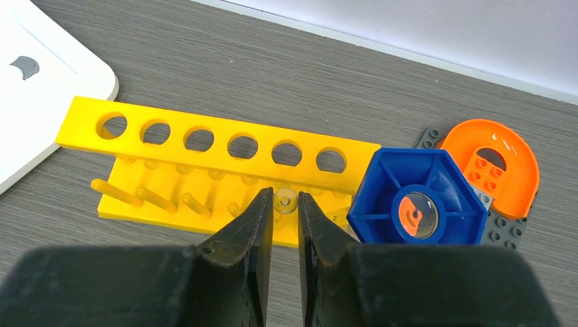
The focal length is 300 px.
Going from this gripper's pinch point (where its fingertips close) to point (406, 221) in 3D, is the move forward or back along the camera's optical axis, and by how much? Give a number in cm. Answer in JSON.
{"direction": "back", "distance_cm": 4.4}

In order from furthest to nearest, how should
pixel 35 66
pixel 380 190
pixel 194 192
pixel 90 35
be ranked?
pixel 90 35 → pixel 35 66 → pixel 194 192 → pixel 380 190

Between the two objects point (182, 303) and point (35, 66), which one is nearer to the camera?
point (182, 303)

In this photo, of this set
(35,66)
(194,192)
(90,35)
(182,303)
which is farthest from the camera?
(90,35)

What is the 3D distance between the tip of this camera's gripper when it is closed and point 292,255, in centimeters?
14.1

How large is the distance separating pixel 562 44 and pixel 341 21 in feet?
0.79

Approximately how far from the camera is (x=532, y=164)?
284 millimetres

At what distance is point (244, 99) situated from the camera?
0.32m

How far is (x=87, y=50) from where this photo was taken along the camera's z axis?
0.31 m

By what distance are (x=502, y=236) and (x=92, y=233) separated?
38.4 centimetres

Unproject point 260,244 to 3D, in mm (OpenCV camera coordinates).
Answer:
(-8, 22, 82)

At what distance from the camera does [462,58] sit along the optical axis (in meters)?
0.37

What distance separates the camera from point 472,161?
28.3 centimetres

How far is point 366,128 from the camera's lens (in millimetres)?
321

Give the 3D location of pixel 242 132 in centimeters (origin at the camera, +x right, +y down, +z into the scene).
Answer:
(-3.4, -2.3, 21.1)

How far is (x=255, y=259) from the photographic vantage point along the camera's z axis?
71 mm

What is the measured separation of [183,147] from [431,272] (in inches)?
7.75

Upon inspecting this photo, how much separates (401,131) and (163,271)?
1.062 ft

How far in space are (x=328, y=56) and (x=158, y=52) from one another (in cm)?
19.8

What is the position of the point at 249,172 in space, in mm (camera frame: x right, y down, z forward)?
(-28, 6, 202)

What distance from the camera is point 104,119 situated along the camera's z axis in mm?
213

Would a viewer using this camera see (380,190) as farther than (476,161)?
No

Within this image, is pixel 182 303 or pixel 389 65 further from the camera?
pixel 389 65

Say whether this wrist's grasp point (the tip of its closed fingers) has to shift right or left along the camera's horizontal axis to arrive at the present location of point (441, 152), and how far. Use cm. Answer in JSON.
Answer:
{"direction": "right", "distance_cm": 6.0}

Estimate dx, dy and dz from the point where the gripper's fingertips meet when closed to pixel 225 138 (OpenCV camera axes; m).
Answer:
(-0.043, -0.035, 0.059)

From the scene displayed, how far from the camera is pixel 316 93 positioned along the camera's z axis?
0.33m

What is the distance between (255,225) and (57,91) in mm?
331
